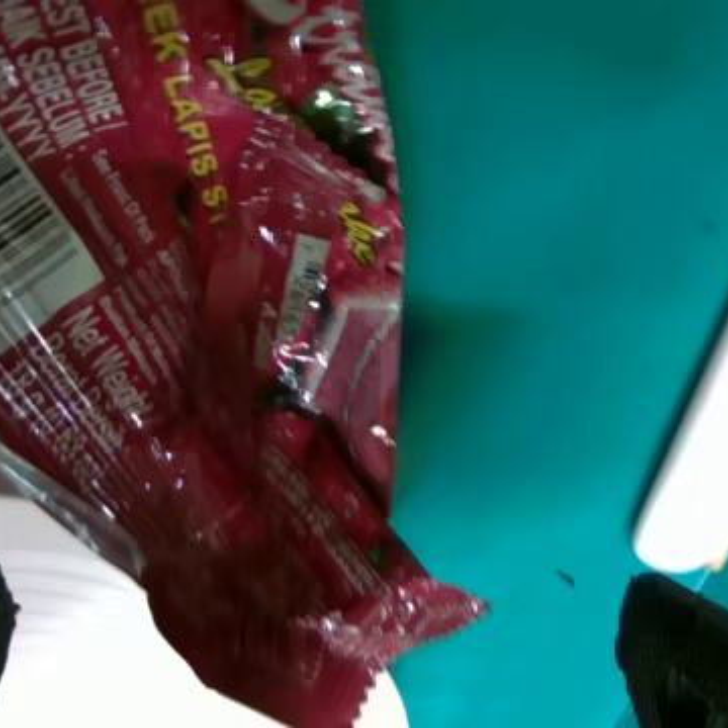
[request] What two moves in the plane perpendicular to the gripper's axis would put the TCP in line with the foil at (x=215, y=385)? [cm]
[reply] Go 1.4 cm left and 2.9 cm up.
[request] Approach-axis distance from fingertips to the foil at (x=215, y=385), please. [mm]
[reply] That'd be 12 mm.
